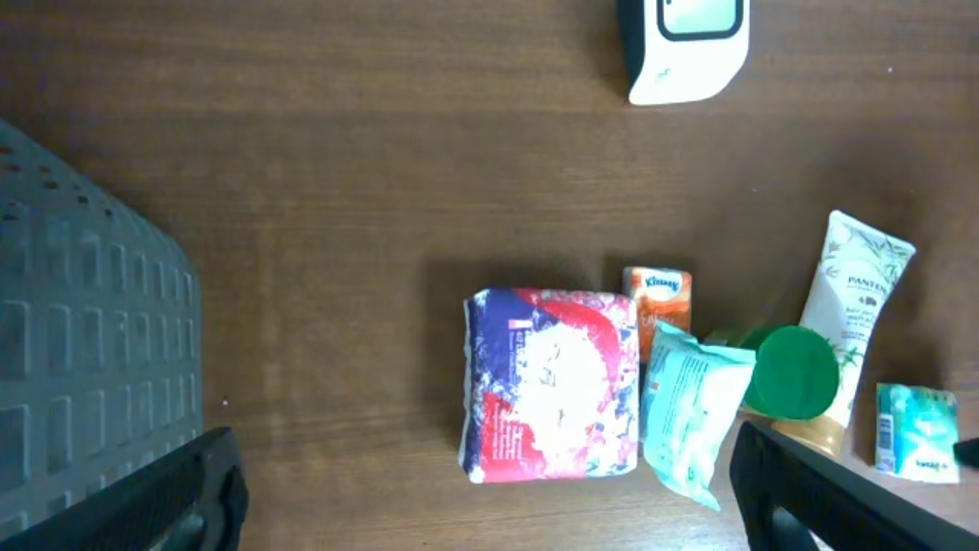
| Camera frame vertical offset sign from the gripper's centerline for the white barcode scanner @ <684, 35> | up |
| lateral correction for the white barcode scanner @ <684, 35> (centimetres; positive means right) | +15 |
| remaining stroke from the jaw tips to the white barcode scanner @ <684, 35> (centimetres) | 36 |
| the grey perforated basket @ <100, 299> left or right of hand | left |
| approach-axis distance from the jaw tips to the grey perforated basket @ <100, 299> (centimetres) | 14 |
